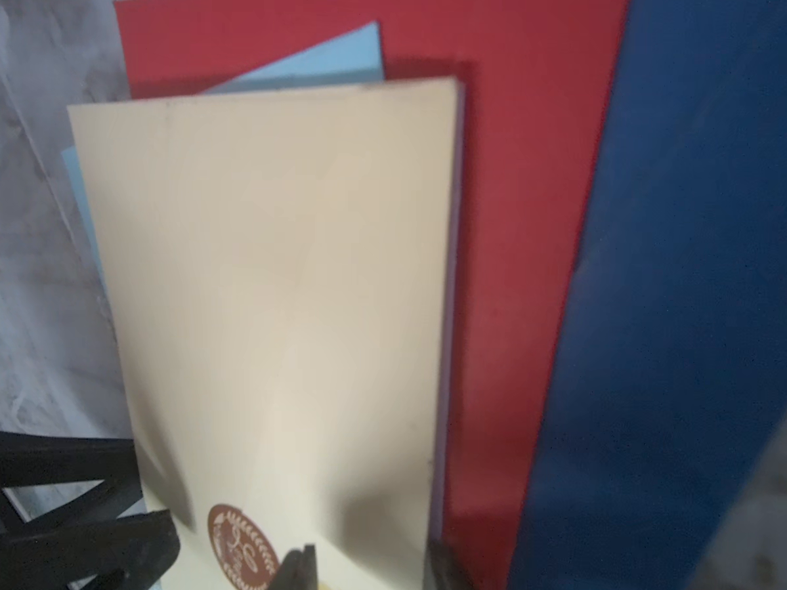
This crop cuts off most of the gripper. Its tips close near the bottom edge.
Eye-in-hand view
Prompt: Is the red envelope at 512,201 less than 4 centimetres from the gripper's fingertips? Yes or no?
Response: No

